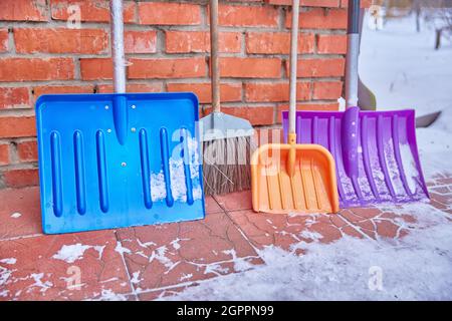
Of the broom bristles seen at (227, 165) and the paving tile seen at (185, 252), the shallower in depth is the paving tile.
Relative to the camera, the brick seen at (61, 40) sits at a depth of 1.79m.
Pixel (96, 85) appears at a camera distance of 1.85m.
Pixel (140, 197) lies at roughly 1.67m from the camera.
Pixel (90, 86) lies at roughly 1.85m from the camera.
